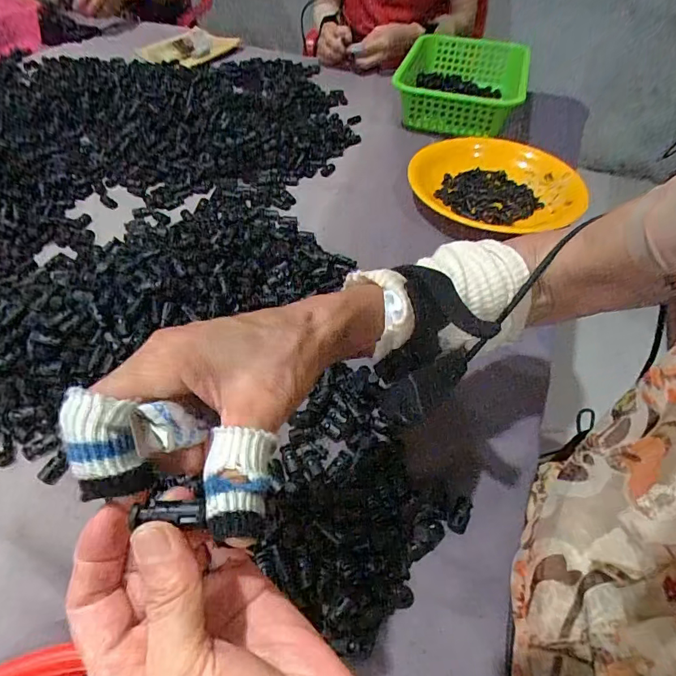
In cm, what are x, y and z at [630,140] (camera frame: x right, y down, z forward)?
(105.8, -71.5, 161.4)

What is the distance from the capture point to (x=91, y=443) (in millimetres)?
161

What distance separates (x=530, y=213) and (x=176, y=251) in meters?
0.494

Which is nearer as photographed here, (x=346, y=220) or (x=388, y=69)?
(x=346, y=220)

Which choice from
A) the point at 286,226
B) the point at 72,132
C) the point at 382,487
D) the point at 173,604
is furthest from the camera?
the point at 72,132

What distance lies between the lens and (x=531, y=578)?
0.998 ft

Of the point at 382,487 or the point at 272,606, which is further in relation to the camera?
the point at 382,487

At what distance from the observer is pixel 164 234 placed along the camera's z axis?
52.8 cm

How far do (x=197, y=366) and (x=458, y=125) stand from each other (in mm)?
772

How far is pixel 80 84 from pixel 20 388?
69.0cm

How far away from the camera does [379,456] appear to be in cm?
38.6

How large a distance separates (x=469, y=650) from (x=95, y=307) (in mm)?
414

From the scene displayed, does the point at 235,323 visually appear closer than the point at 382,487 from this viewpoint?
Yes

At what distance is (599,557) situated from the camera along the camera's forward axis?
260 mm

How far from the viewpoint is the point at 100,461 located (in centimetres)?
16.3

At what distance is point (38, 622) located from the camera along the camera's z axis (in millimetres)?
306

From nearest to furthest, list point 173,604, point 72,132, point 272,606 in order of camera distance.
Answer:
point 173,604
point 272,606
point 72,132

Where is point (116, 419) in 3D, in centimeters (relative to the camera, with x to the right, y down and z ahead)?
(-8.3, 3.1, 16.7)

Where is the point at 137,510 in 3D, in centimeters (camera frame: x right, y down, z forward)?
(-7.3, 6.3, 16.3)

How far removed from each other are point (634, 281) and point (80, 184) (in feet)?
2.285

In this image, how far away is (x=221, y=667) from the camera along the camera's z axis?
0.143m

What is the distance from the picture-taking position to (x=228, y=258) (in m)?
0.510

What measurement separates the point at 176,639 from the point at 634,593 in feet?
0.822
